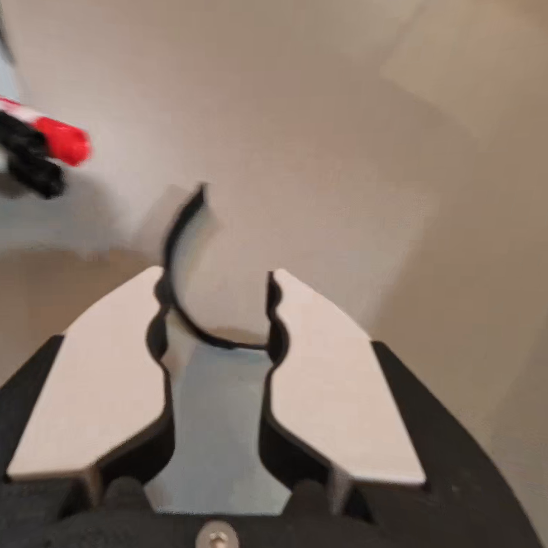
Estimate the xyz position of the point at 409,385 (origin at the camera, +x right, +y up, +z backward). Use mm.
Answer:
(29, -26, -87)

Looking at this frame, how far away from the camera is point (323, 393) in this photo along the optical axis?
0.265 ft

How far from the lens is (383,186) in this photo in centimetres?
24.0

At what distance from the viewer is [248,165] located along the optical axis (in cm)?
23.7

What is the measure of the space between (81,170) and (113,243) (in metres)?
0.059

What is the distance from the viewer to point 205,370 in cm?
18.7

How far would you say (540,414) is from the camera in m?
0.197

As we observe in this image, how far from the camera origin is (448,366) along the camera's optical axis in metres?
0.202

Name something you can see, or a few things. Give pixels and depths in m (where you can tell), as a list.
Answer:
- thin curved black tie (176, 230)
- markers (39, 154): 0.147 m
- grey table (302, 70): 0.270 m

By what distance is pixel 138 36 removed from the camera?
27.0 cm

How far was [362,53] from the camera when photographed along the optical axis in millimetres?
280

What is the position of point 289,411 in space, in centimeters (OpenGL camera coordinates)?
(0.2, -2.8, -7.5)
